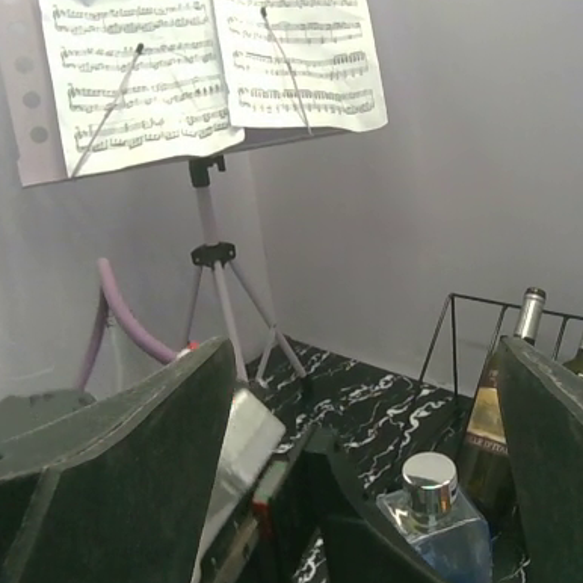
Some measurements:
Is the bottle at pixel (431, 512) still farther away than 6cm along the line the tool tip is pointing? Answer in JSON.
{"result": false}

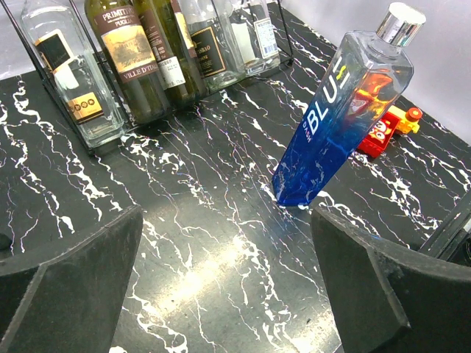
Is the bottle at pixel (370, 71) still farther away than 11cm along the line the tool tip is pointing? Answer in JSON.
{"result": true}

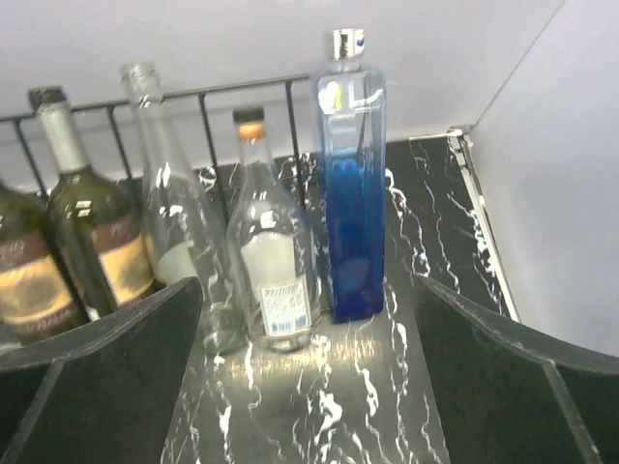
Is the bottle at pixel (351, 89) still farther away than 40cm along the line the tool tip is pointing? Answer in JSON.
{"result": false}

